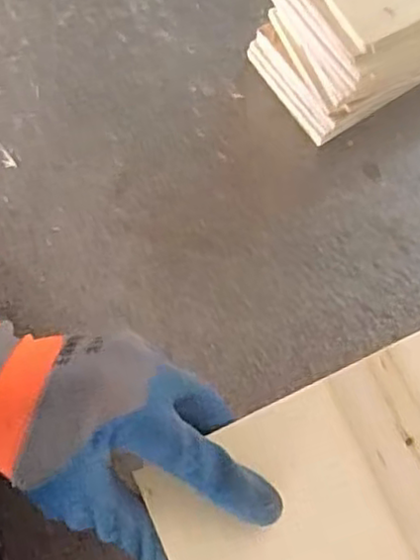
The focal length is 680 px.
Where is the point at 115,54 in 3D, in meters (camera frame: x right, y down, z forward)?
(-0.091, -0.218, 0.643)

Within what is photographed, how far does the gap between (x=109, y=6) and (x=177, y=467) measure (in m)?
0.491

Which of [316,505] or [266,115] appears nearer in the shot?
[316,505]

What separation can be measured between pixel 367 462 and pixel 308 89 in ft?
1.143

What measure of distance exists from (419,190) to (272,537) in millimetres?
377

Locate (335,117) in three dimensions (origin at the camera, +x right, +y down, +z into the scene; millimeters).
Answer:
(110, -143, 588)

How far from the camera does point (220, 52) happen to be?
2.151ft

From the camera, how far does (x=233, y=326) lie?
59.7 cm

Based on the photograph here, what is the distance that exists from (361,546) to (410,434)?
0.063m

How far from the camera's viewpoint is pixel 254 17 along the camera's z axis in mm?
662

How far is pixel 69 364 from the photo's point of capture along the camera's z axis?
0.351 meters

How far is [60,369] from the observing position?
35.0 centimetres

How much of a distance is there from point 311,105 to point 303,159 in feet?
0.180

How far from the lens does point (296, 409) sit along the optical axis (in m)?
0.373

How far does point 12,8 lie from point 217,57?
0.209 m

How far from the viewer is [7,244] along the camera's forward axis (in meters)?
0.602

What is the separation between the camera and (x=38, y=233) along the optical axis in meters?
0.599

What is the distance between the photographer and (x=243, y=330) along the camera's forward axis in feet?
1.957

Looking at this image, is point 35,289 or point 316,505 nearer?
point 316,505

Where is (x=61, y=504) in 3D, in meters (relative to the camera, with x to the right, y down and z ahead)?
(-0.072, 0.109, 0.341)

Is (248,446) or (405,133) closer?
(248,446)
